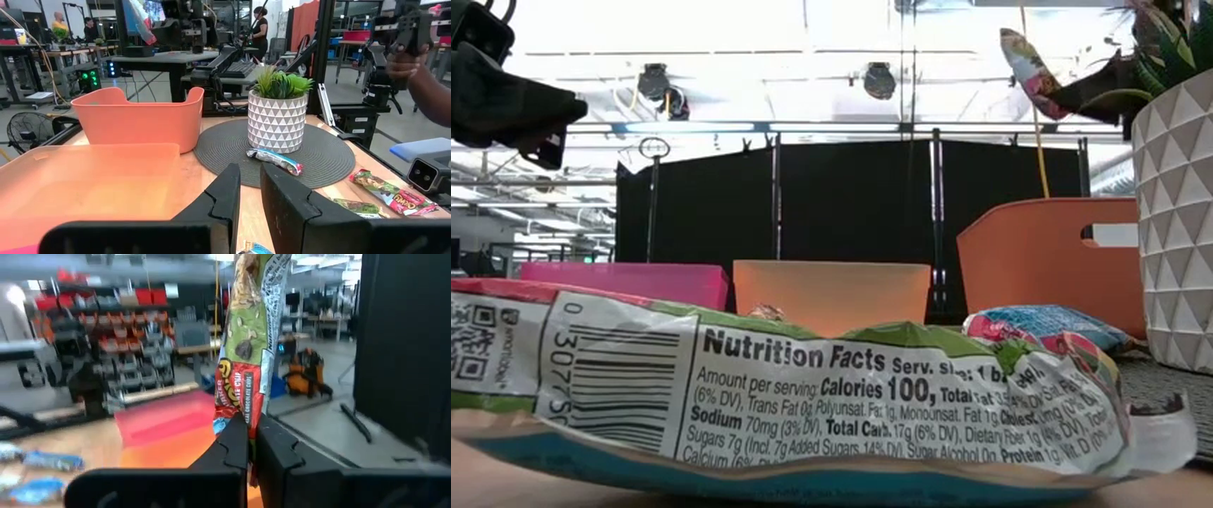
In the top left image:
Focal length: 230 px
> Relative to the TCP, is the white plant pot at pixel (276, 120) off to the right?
Yes
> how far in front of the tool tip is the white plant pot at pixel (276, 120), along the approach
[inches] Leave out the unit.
15
